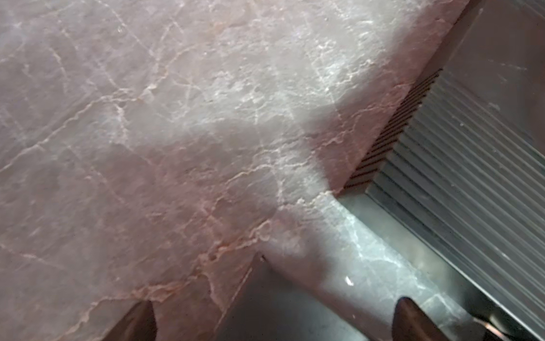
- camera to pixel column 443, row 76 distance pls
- Around 0.108 meters
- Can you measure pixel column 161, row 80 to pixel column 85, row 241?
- Around 0.057 meters
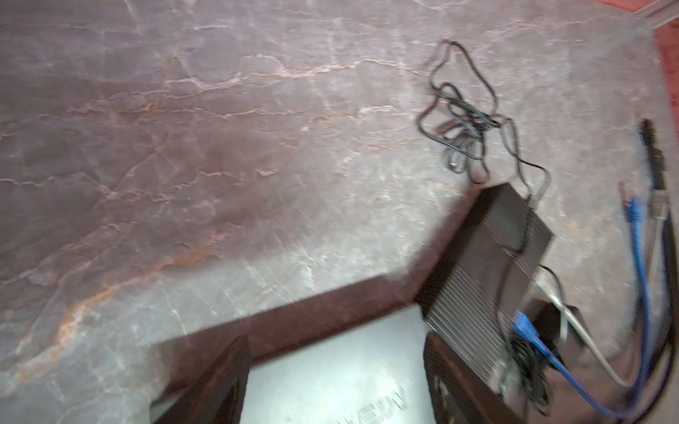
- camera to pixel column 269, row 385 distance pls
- Around 0.131 meters
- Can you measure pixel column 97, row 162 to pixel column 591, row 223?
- Around 0.484 meters
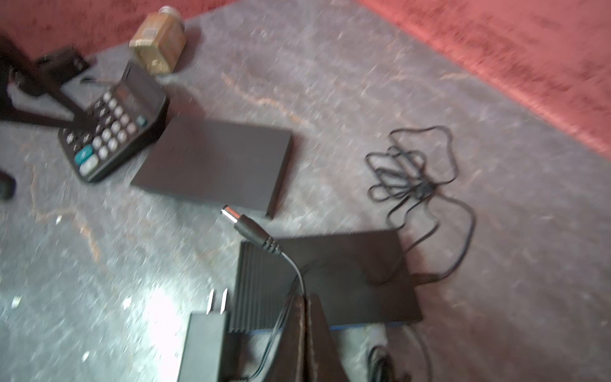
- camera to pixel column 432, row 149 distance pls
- Around 0.258 meters
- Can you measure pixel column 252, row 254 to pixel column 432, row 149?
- Around 0.233 meters
